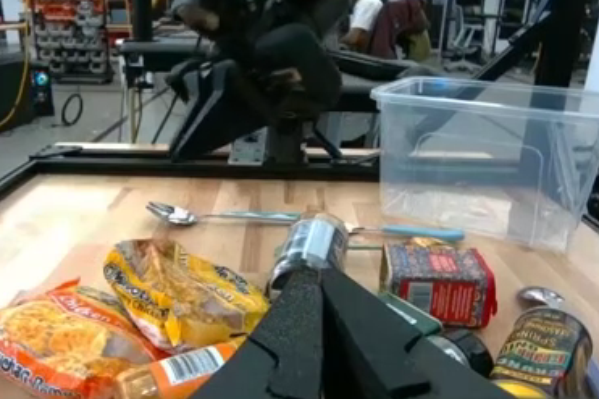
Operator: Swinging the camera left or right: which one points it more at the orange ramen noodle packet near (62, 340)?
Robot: left
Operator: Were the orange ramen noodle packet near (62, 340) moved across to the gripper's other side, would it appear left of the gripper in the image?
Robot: no
